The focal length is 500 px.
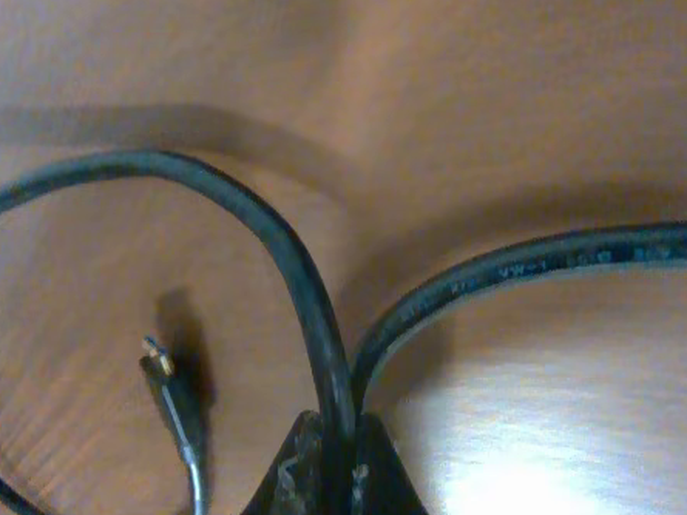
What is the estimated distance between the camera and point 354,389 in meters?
0.10

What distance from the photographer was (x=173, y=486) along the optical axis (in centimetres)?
15.2

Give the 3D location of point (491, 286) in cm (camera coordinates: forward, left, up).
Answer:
(8.0, -2.4, -0.5)

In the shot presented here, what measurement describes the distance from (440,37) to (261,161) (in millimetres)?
39

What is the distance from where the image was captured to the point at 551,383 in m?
0.08

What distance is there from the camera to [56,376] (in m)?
0.16

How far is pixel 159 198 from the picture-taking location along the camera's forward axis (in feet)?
0.36

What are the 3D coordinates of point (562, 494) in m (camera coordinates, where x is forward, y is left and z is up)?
(0.089, -0.040, -0.043)

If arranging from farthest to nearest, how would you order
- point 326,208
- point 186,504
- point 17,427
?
1. point 17,427
2. point 186,504
3. point 326,208

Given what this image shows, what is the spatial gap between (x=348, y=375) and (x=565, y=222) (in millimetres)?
46

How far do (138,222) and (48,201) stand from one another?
1.29 inches

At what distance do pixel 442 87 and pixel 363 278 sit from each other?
0.119 feet

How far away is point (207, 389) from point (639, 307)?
9.9 centimetres

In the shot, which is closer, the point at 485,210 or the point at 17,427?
the point at 485,210

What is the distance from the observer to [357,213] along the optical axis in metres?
0.09

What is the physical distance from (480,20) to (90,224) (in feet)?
0.34

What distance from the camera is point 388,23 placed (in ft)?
0.25

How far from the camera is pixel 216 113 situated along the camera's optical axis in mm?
96

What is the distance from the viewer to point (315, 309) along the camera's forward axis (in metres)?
0.09

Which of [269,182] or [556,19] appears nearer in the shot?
[556,19]

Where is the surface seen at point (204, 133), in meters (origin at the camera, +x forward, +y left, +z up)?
(0.099, 0.027, 0.024)

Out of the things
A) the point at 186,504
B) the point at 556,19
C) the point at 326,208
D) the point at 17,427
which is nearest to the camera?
the point at 556,19
